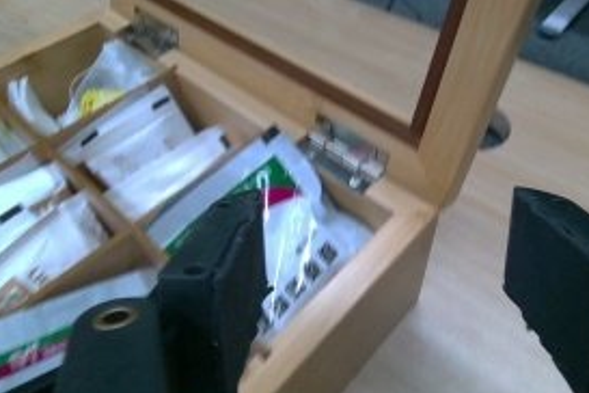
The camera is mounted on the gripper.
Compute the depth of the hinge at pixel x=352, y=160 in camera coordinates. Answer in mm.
The camera is 192 mm from the hinge at pixel x=352, y=160.
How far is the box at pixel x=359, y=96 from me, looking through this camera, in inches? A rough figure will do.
8 in.
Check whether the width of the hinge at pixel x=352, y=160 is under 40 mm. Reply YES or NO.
YES
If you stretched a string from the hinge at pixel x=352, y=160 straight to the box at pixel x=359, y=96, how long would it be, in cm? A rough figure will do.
My estimate is 3 cm.
